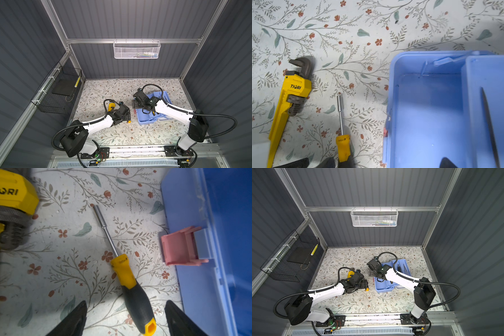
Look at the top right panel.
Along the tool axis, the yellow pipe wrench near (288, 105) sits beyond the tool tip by 6.3 inches.
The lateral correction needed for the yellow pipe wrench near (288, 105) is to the left.
